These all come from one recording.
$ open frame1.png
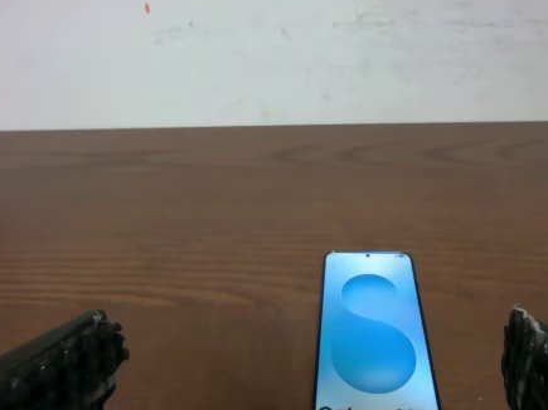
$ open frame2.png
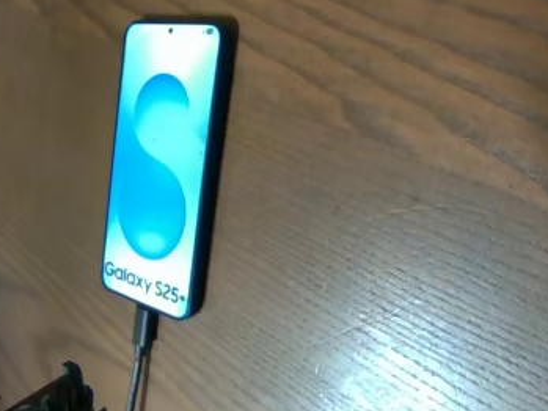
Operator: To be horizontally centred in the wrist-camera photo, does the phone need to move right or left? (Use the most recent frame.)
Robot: Right.
